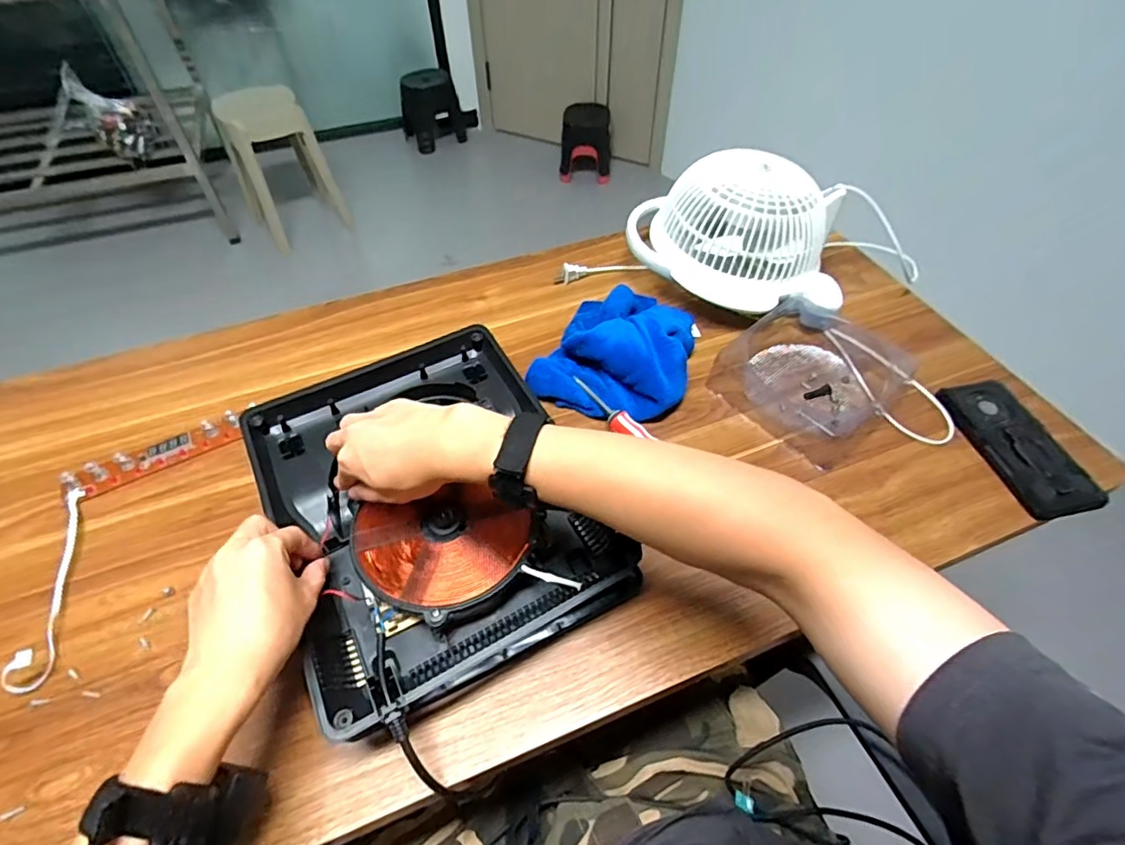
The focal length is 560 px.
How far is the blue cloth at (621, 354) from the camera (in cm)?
65.4
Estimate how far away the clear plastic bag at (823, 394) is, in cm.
64.9
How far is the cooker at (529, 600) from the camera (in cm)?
54.1
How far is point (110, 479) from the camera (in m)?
0.524
